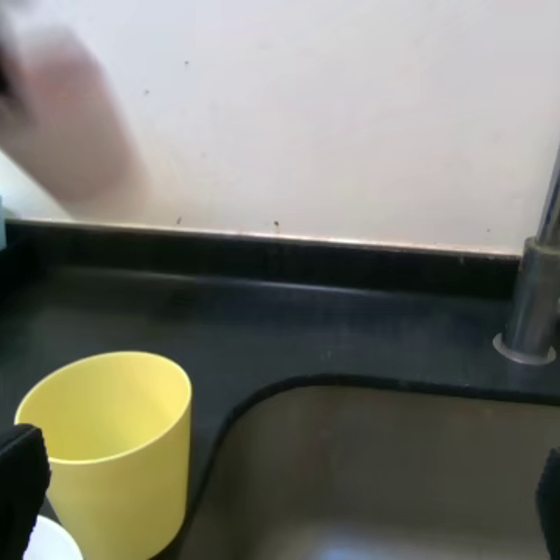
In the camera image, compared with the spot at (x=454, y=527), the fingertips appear higher.
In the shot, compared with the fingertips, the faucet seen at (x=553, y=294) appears higher.
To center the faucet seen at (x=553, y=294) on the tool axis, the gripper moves 0.180 metres right and 0.101 metres down.
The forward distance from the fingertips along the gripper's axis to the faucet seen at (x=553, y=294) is 0.249 metres.
